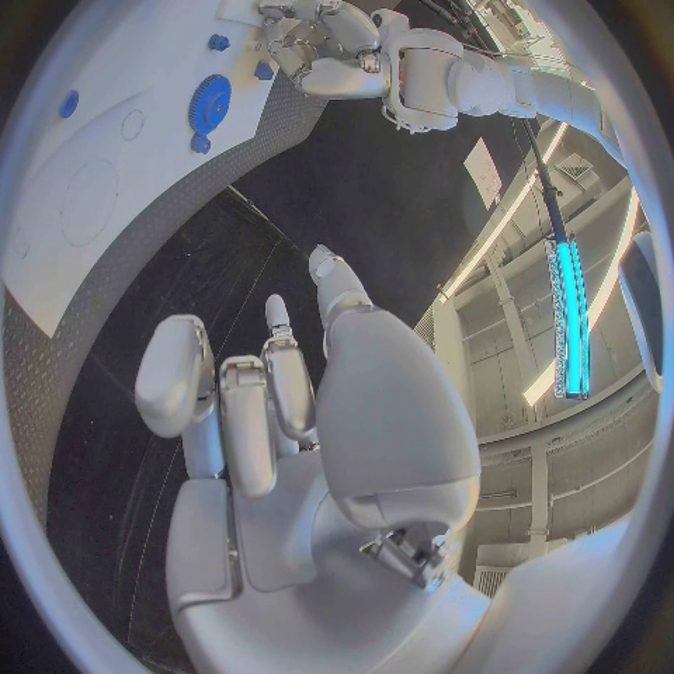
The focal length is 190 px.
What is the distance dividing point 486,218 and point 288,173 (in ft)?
3.87

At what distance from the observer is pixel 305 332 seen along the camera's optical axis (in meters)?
0.87

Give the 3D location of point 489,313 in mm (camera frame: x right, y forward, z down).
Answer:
(2474, 2340, -283)

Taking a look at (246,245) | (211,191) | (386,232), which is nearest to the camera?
(211,191)

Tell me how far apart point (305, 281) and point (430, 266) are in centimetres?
74.9

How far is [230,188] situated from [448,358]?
247.4 cm

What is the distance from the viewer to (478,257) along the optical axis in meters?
1.88

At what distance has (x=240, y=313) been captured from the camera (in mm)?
721

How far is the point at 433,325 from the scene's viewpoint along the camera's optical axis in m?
2.04

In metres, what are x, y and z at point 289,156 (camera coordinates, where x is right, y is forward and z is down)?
(-0.192, 0.730, -0.680)

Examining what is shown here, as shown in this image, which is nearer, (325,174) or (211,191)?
(211,191)

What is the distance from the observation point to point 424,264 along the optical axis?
40.30 inches

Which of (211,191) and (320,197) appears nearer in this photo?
(211,191)

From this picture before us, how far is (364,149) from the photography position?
0.73 metres

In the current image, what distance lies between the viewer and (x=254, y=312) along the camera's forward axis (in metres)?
0.76

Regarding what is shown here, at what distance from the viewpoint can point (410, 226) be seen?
0.92 meters

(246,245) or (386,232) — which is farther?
(386,232)

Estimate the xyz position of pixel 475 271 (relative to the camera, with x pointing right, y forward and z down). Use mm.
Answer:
(2282, 2415, -819)

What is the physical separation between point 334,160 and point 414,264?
64.0 centimetres

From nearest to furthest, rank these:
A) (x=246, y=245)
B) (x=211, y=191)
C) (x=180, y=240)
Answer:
(x=211, y=191) < (x=180, y=240) < (x=246, y=245)

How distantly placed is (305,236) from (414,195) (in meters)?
0.61

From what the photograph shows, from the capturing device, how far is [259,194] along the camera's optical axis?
2.613ft

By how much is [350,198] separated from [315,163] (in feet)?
0.72
